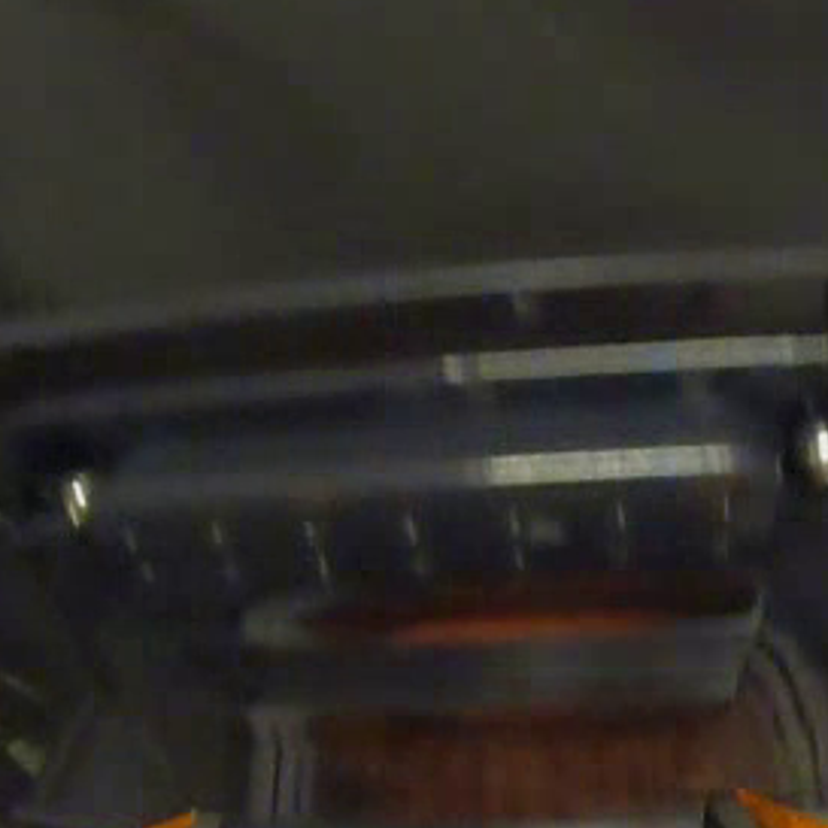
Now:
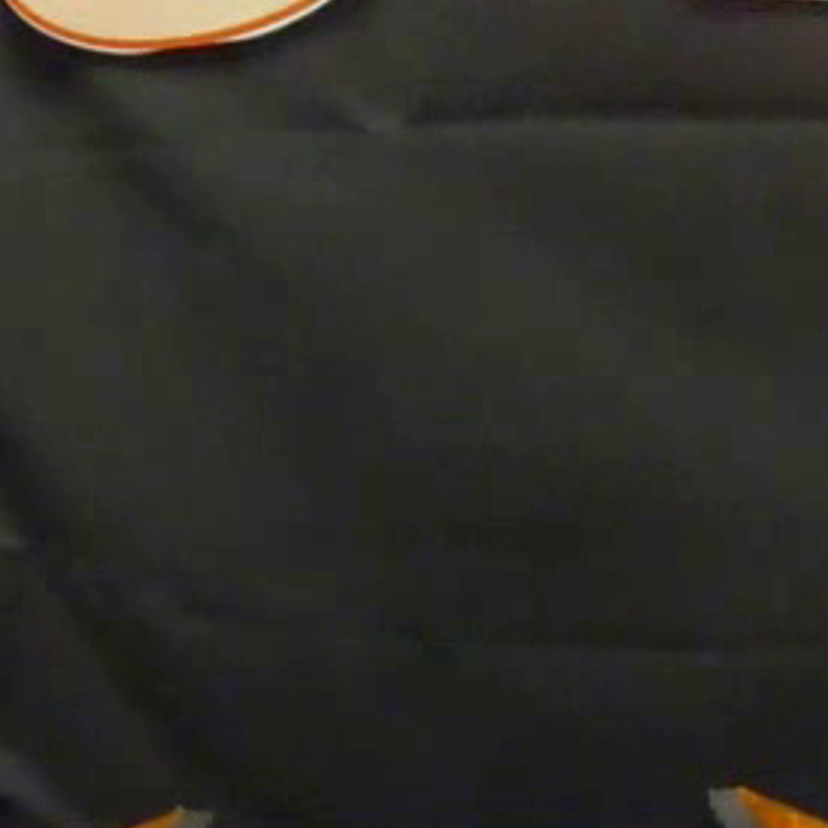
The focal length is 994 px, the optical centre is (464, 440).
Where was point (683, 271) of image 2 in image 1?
[691, 19]
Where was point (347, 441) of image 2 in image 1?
[337, 228]
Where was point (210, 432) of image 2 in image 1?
[191, 232]
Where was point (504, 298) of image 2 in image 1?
[492, 60]
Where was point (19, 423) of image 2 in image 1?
out of view
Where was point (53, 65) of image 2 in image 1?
out of view
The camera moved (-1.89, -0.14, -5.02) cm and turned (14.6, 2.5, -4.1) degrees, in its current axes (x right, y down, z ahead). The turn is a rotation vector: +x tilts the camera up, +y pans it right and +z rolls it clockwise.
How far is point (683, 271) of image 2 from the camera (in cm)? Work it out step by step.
Same point in image 1: (691, 19)
Lens distortion: too large to triangulate
Estimated depth ≈ 54.0 cm
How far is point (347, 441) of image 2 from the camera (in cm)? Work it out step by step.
Same point in image 1: (337, 228)
Lens distortion: too large to triangulate
Estimated depth ≈ 62.4 cm
